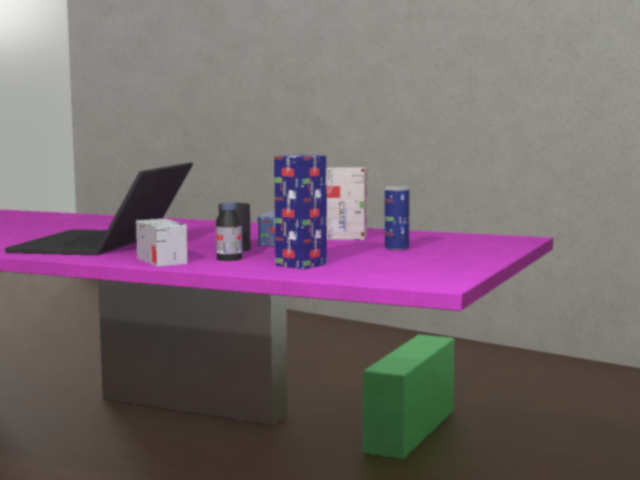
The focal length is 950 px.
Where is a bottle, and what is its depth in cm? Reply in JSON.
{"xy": [228, 233], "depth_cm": 188.9}
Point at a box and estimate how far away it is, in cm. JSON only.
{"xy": [300, 211], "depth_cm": 178.1}
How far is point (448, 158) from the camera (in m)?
5.006
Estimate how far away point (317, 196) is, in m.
1.805
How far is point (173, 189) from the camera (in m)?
2.213
